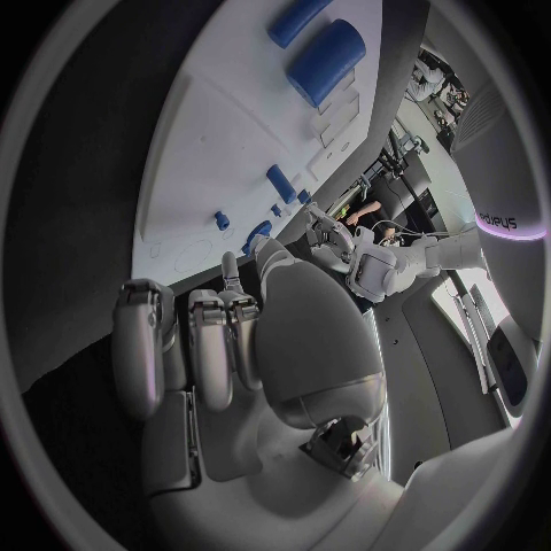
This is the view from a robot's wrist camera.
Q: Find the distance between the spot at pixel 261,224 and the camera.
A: Roughly 29.5 cm.
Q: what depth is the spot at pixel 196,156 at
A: Its depth is about 8.5 cm.
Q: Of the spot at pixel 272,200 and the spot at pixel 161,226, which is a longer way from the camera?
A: My answer is the spot at pixel 272,200.
